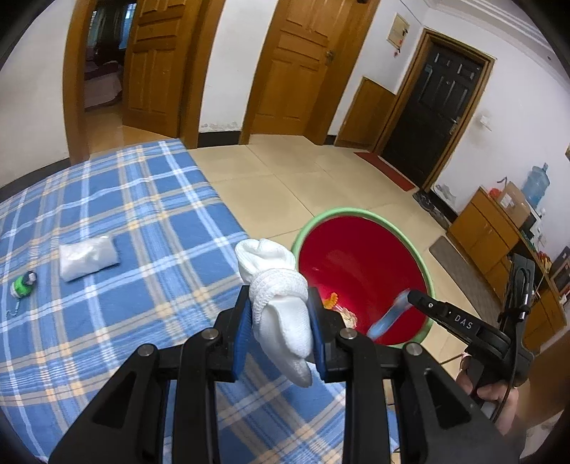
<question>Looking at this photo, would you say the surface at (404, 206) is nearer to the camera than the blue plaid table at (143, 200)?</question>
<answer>nope</answer>
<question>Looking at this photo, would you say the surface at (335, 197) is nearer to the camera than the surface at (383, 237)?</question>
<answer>nope</answer>
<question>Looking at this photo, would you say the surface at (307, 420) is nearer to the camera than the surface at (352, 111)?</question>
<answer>yep</answer>
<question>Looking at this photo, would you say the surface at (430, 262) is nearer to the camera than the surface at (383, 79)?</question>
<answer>yep</answer>
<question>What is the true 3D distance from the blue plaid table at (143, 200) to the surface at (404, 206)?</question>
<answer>202 cm</answer>
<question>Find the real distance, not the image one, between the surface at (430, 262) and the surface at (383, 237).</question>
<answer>128 cm</answer>
